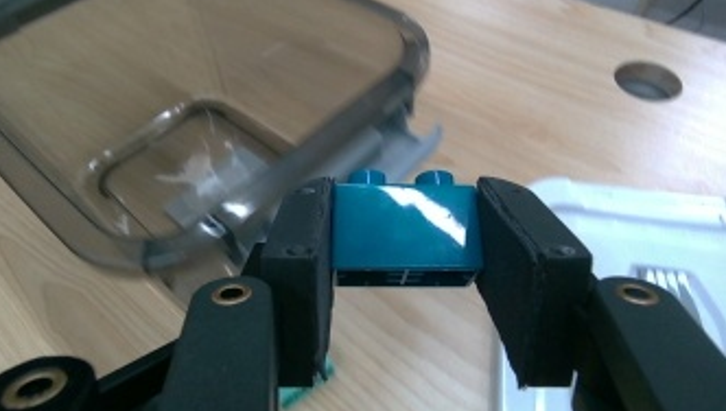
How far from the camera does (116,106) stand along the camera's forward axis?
339mm

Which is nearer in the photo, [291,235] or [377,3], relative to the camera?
[291,235]

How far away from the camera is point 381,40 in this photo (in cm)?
22.2

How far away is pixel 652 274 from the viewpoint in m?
0.260

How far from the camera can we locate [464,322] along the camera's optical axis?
10.17 inches

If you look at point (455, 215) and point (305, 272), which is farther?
point (455, 215)

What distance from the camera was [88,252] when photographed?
14.4 centimetres

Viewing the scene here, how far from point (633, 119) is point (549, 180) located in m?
0.104

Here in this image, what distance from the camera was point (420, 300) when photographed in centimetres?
26.8

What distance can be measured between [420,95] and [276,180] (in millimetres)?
237

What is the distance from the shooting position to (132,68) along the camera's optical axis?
33.4 centimetres

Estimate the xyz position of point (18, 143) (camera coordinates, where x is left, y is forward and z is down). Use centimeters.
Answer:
(12.9, 17.7, -2.3)

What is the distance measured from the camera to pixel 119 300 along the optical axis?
10.90 inches

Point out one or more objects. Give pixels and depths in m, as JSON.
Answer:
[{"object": "teal brick", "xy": [405, 232], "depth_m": 0.102}]

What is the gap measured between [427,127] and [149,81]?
20.9 centimetres

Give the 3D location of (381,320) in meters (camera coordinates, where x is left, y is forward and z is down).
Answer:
(-0.010, 0.262, 0.063)

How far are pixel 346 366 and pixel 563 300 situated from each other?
0.626 feet
